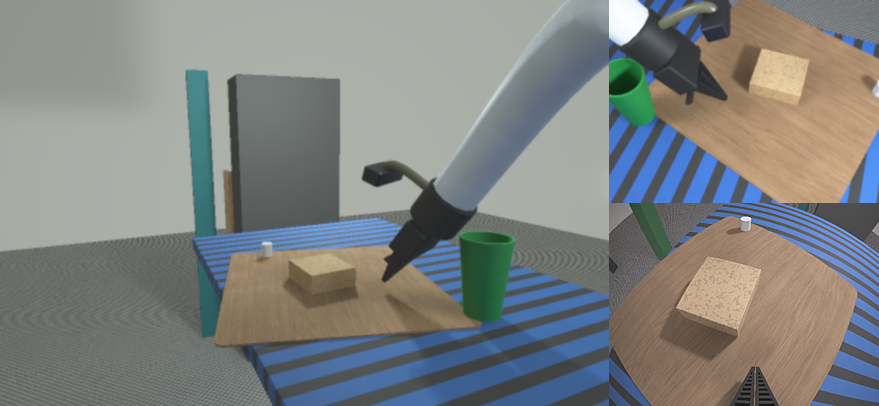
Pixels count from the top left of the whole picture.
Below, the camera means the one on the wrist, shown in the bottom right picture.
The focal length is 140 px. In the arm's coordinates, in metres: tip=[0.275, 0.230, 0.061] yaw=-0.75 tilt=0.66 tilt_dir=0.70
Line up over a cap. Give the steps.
Cap: at (746, 224)
Going straight down, the gripper lands at: (754, 369)
Offset right in the picture ~ -0.025 m
Offset up in the picture ~ 0.270 m
Picture right, in the arm's axes = (cos(yaw), sin(yaw)) = (cos(-0.75), sin(-0.75)) = (0.732, -0.682)
Picture up, in the arm's axes = (-sin(yaw), cos(yaw)) = (0.682, 0.732)
Move = offset right * picture right + offset up * picture up = -0.025 * (0.732, -0.682) + 0.270 * (0.682, 0.732) = (0.166, 0.215) m
New position = tip + move = (0.275, 0.230) + (0.166, 0.215) = (0.441, 0.445) m
Length of the move = sqrt(0.166**2 + 0.215**2) = 0.272 m
Already lined up (within 0.02 m)? 0.272 >= 0.02, so no
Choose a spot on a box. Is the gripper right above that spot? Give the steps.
Box: at (720, 294)
Going straight down, the gripper lands at: (754, 369)
Offset right in the picture ~ -0.045 m
Offset up in the picture ~ 0.084 m
Picture right, in the arm's axes = (cos(yaw), sin(yaw)) = (cos(-0.75), sin(-0.75)) = (0.732, -0.682)
Picture up, in the arm's axes = (-sin(yaw), cos(yaw)) = (0.682, 0.732)
Move = offset right * picture right + offset up * picture up = -0.045 * (0.732, -0.682) + 0.084 * (0.682, 0.732) = (0.024, 0.092) m
New position = tip + move = (0.275, 0.230) + (0.024, 0.092) = (0.299, 0.322) m
Length of the move = sqrt(0.024**2 + 0.092**2) = 0.095 m
Lined up (within 0.02 m)? 0.095 >= 0.02, so no
